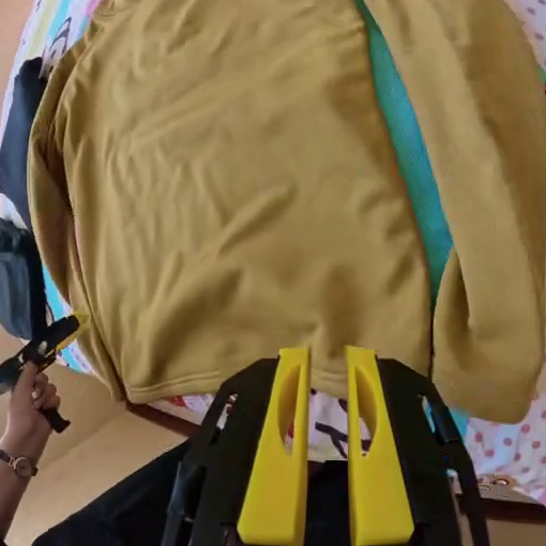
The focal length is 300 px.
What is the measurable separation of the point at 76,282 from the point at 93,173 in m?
0.170

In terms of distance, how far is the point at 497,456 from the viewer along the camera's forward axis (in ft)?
0.570

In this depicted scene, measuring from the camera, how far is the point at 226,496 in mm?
57

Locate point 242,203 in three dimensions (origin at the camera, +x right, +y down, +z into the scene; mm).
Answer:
(-28, -62, 270)

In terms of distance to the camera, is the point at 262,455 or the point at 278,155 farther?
the point at 278,155

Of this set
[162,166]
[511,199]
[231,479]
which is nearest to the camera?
[231,479]

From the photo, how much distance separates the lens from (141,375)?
354mm

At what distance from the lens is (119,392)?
1.359 ft

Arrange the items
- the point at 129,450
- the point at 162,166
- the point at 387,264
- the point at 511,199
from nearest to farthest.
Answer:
the point at 511,199
the point at 387,264
the point at 162,166
the point at 129,450

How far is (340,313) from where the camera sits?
23.4 centimetres

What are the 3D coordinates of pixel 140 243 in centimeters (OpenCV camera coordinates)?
(-15.6, -4.0, 34.6)

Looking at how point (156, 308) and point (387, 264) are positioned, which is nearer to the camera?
point (387, 264)

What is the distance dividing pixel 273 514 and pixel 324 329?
193mm

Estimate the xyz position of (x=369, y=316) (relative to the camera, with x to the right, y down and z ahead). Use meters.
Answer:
(0.075, 0.032, 0.223)

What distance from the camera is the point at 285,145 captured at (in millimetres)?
245

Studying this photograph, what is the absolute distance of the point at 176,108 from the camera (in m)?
0.289

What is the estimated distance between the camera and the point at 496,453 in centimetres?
17.4

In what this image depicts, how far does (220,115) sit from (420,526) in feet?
1.038

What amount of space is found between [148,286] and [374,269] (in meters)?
0.258

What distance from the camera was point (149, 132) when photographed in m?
0.315

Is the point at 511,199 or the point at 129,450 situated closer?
the point at 511,199

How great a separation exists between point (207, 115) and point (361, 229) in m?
0.185

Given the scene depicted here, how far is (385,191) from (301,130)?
85mm
